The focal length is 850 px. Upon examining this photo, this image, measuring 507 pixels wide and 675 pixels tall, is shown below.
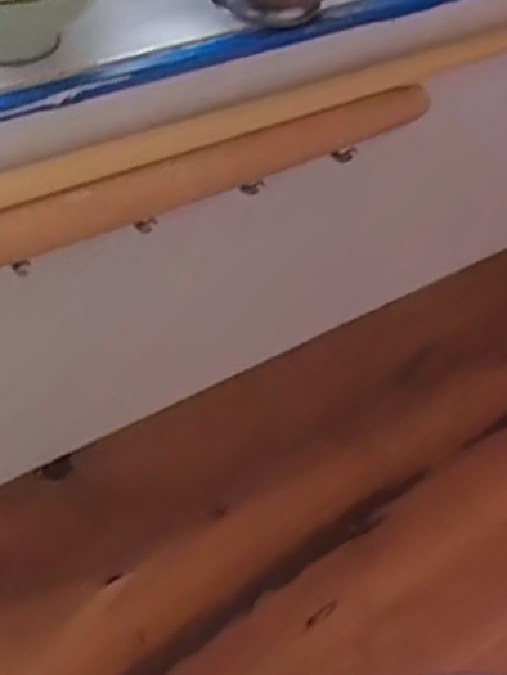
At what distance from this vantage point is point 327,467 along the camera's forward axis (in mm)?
687

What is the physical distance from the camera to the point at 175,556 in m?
0.613

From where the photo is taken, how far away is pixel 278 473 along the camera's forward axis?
685 mm

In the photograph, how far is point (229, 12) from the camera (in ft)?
1.770

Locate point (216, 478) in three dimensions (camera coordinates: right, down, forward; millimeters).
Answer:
(-29, 113, 679)

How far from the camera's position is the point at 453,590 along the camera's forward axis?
0.606m

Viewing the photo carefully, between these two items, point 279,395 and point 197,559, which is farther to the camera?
point 279,395

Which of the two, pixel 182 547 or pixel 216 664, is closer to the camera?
pixel 216 664

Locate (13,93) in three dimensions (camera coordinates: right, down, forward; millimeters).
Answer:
(-127, -130, 460)

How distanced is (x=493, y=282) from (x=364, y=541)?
0.291m

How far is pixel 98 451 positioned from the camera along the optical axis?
26.22 inches

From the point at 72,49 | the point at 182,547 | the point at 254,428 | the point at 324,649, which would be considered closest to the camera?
the point at 72,49

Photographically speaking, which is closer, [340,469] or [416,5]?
[416,5]

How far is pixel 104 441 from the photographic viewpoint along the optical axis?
67.2 centimetres

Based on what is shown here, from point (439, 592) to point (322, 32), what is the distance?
0.394m

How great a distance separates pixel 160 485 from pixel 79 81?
1.071 feet

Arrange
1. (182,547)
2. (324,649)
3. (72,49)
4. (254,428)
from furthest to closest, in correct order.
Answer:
(254,428) → (182,547) → (324,649) → (72,49)

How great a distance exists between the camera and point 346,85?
60.6 cm

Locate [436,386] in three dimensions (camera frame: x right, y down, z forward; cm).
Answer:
(16.1, 4.3, 73.5)

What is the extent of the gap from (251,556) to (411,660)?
0.137 metres

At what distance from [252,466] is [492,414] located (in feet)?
0.738

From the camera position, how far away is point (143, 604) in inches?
22.80

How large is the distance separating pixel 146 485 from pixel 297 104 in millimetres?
311
